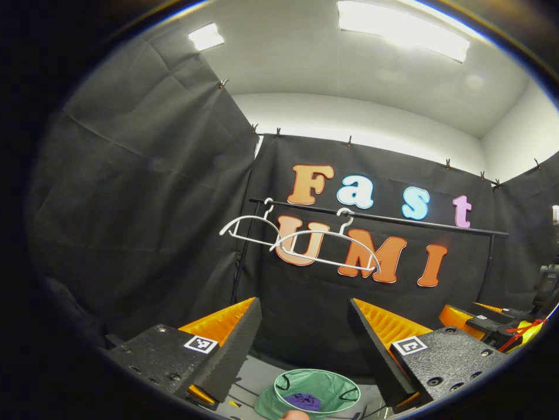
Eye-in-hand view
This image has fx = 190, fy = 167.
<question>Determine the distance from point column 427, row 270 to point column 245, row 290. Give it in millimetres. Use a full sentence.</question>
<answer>The straight-line distance between point column 427, row 270 and point column 245, row 290 is 1126mm.</answer>
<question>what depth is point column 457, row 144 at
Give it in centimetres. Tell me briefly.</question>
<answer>The camera is separated from point column 457, row 144 by 125.3cm.</answer>
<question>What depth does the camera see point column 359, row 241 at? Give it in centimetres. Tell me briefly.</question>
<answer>Point column 359, row 241 lies at roughly 89.3cm from the camera.</answer>
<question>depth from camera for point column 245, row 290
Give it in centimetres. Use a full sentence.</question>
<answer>In camera coordinates, point column 245, row 290 has a depth of 112.8cm.</answer>
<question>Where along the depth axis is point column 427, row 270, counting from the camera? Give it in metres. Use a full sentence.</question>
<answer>The range from the camera to point column 427, row 270 is 0.716m.</answer>
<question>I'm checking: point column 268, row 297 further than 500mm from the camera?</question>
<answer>yes</answer>
